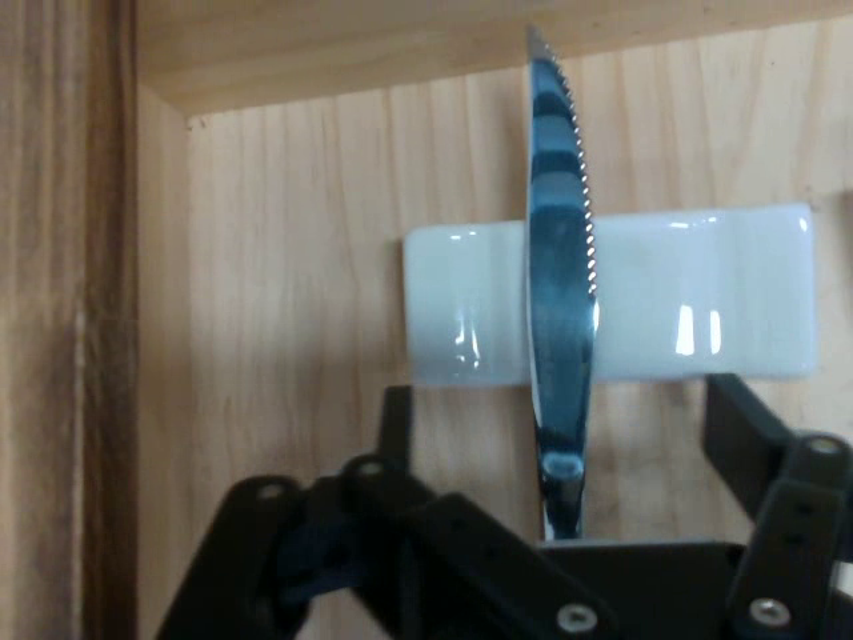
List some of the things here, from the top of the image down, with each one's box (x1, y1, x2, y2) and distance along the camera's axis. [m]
- wooden tray: [0, 0, 853, 639]; 0.252 m
- silver serrated knife: [526, 27, 597, 539]; 0.200 m

